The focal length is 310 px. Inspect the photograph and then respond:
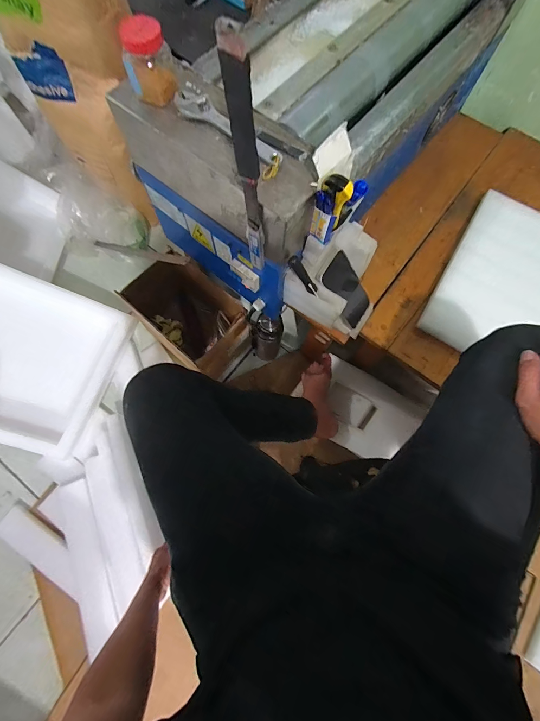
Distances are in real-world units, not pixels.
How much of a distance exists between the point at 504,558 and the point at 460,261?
59.9 cm

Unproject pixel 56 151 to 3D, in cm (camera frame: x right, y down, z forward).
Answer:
(-80.2, -78.4, 117.5)

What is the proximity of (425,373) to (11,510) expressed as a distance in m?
1.147

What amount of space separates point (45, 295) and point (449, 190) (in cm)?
112.4

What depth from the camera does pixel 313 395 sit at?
834mm

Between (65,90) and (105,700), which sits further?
(65,90)

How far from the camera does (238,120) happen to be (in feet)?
1.059

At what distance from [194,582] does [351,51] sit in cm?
89.9

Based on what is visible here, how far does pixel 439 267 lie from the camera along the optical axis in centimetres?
75.6

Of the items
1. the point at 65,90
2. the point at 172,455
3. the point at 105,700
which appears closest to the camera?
the point at 105,700

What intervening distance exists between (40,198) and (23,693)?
1.387 m

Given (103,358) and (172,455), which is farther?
(103,358)

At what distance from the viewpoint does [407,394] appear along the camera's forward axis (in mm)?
863

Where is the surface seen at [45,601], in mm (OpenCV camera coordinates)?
(-592, 635, 827)

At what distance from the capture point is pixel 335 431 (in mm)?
828

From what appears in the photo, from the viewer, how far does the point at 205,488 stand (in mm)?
535

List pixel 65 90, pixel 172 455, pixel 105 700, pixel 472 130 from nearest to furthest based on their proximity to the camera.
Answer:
pixel 105 700 < pixel 172 455 < pixel 65 90 < pixel 472 130

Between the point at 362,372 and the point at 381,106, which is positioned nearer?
the point at 381,106

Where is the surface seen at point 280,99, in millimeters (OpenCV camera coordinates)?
(17, -425, 511)

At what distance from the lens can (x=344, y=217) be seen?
1.649 feet

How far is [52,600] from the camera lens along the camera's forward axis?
82.9 centimetres

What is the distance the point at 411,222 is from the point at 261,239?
0.503 meters

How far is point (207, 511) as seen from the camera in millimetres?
519
